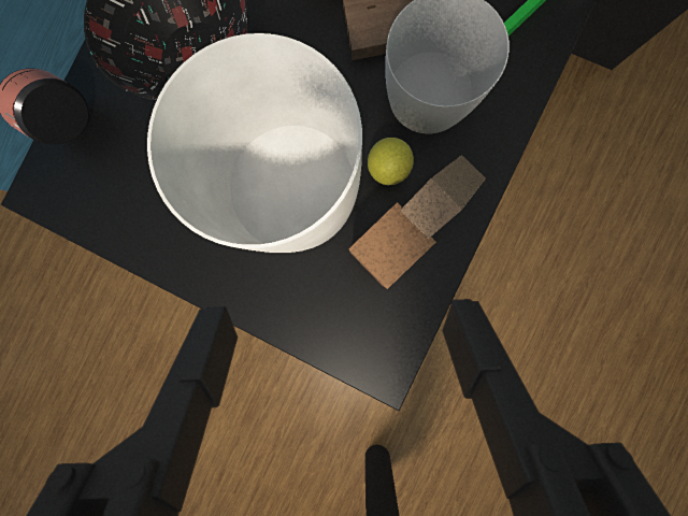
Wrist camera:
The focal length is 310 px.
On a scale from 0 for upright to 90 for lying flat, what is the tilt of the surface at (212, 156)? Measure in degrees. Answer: 4
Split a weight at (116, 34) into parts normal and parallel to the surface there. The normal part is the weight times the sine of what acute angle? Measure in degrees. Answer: 34
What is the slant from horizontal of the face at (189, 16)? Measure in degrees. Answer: 46
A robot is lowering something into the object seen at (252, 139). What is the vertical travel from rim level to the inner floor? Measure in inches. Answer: 5.9
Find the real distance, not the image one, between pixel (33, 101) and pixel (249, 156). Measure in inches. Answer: 9.9
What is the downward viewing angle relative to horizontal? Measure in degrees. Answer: 86
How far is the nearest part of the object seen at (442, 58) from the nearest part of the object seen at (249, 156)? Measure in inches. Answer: 2.5
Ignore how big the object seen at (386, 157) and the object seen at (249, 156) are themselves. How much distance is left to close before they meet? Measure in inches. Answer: 0.5
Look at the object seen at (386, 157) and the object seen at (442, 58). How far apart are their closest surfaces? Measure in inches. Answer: 1.0
